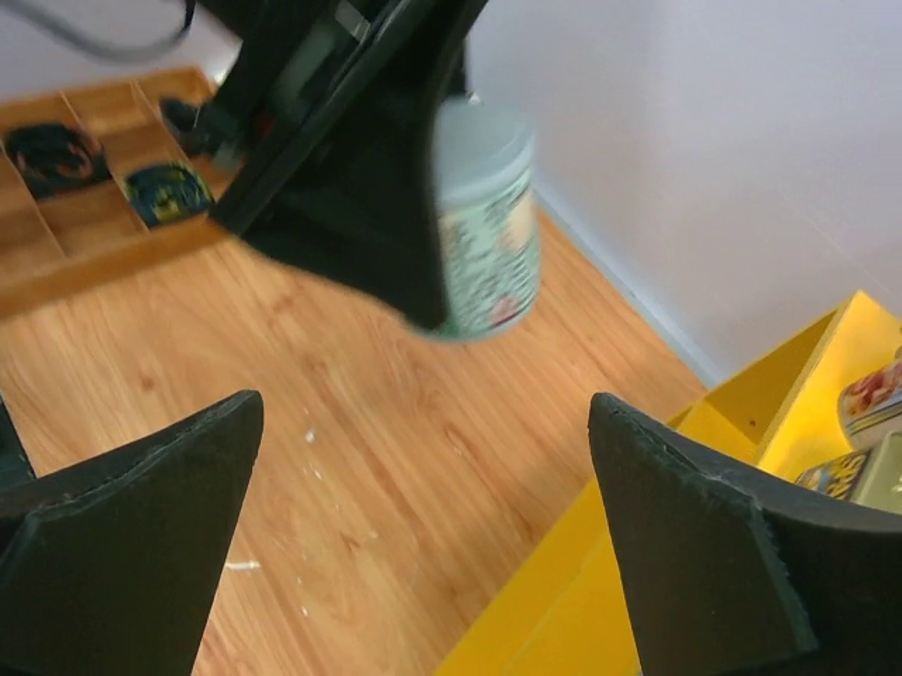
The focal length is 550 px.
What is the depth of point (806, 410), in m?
0.294
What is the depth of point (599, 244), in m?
0.822
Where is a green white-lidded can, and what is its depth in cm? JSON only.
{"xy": [484, 148], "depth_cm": 17.7}
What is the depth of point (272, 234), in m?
0.164
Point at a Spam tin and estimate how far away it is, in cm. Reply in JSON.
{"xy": [863, 478], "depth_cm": 21.9}
